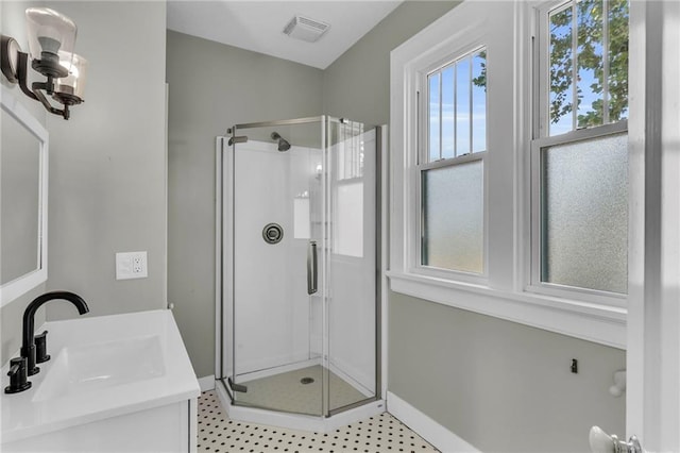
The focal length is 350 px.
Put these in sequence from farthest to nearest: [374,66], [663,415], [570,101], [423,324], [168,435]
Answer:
[374,66]
[423,324]
[570,101]
[168,435]
[663,415]

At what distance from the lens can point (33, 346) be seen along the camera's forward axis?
1.05 m

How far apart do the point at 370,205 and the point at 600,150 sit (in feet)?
4.36

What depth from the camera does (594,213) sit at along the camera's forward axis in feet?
4.46

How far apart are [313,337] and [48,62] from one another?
1.94m

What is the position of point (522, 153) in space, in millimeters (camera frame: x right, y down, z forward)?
(804, -321, 1557)

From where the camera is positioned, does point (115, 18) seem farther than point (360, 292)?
No

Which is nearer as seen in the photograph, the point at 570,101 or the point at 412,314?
the point at 570,101

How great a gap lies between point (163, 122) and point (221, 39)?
123 centimetres

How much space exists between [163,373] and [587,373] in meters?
1.48

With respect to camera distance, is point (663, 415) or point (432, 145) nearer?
point (663, 415)

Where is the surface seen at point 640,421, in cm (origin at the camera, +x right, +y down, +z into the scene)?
(41, 27, 48)

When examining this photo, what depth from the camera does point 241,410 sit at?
2.25m

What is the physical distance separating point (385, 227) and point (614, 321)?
1.36m

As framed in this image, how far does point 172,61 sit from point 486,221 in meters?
2.39

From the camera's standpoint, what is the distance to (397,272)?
2.21 meters

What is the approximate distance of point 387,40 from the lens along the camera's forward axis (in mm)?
2369

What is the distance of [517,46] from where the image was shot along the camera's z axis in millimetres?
1560

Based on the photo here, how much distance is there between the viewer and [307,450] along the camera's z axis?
6.33ft

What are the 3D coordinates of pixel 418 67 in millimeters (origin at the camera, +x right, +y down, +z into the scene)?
(475, -966, 2145)

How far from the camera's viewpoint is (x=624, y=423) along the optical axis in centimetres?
121

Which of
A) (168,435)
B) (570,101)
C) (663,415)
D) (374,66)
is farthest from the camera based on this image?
(374,66)

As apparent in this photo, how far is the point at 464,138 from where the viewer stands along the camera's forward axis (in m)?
1.91
